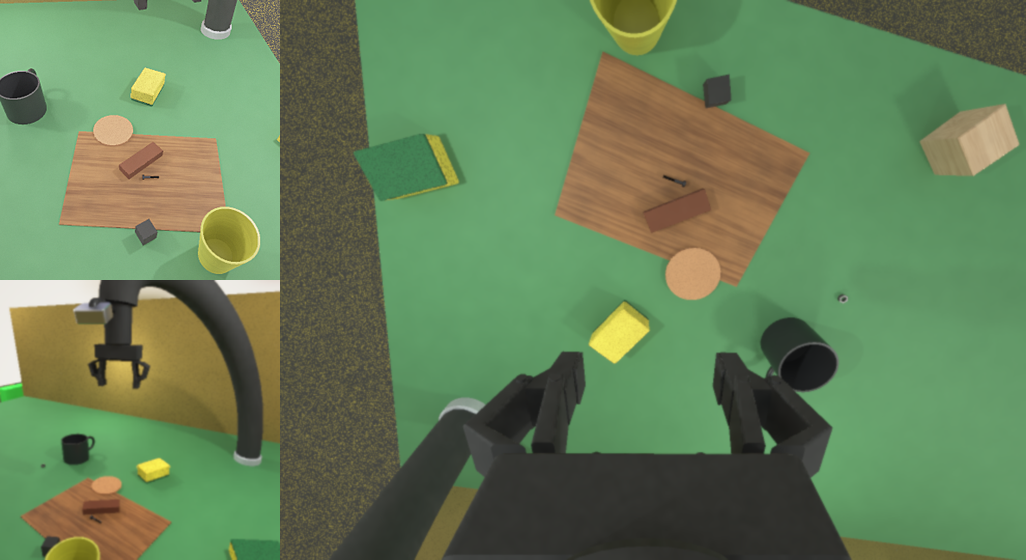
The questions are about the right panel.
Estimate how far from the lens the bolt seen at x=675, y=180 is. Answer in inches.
Around 16.5 in.

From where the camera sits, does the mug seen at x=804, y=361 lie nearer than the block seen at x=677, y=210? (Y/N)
N

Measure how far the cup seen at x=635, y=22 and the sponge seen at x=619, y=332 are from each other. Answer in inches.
approx 16.1 in

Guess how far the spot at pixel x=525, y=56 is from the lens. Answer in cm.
Close to 37.2 cm.

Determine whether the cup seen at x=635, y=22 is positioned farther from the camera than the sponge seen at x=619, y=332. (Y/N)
N

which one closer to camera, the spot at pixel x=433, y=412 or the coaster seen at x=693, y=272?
The coaster seen at x=693, y=272 is in front.

